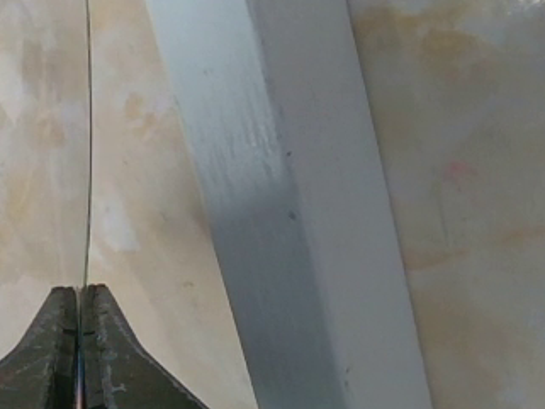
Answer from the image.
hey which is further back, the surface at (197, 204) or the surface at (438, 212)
surface at (197, 204)
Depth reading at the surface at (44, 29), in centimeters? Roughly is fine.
16
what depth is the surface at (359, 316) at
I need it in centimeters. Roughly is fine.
13
